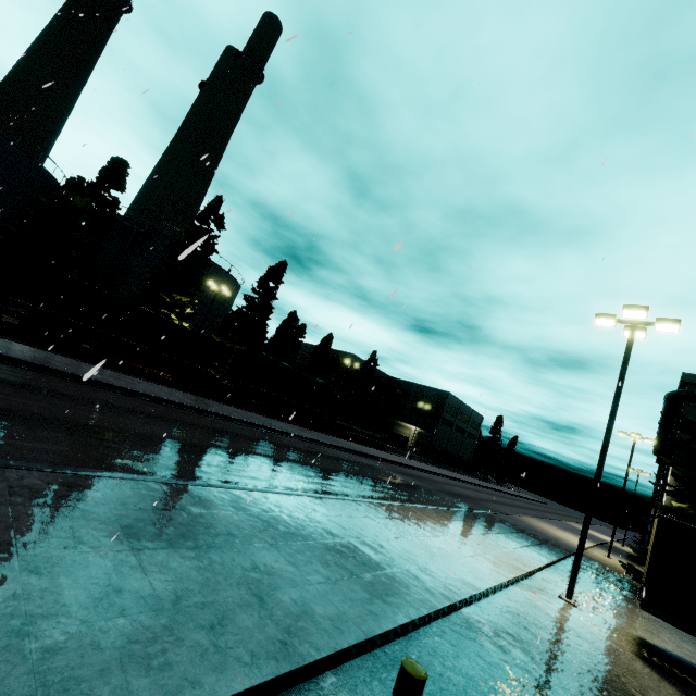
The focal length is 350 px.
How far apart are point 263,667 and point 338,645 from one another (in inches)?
47.9

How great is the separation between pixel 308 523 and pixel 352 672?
164 inches

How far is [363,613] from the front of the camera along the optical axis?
5.50 m

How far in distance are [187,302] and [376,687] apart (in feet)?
131

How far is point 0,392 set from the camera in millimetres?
10133

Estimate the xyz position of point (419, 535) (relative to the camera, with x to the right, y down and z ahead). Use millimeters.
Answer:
(2327, 6128, 11367)

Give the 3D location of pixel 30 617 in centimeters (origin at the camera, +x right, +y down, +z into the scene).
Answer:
(-296, 251, 325)

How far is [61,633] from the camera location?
3.20 m

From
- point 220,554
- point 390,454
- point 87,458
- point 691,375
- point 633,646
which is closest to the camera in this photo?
point 220,554

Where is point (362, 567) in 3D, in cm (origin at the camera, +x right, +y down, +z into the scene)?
(30, 455, 722)

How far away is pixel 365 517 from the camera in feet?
36.3

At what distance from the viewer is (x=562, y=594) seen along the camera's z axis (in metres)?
11.5

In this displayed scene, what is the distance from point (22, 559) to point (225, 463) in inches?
321

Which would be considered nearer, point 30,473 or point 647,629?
point 30,473

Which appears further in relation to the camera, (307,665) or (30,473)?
(30,473)

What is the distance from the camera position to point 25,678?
2723 mm

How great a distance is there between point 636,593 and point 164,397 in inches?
1024

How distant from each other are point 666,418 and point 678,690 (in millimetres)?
34549

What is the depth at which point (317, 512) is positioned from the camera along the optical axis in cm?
958

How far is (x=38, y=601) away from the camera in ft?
11.3

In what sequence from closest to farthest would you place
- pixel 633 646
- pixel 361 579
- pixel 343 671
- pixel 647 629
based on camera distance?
1. pixel 343 671
2. pixel 361 579
3. pixel 633 646
4. pixel 647 629

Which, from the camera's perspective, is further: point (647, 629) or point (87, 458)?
point (647, 629)

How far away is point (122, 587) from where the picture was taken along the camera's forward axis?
4.05m
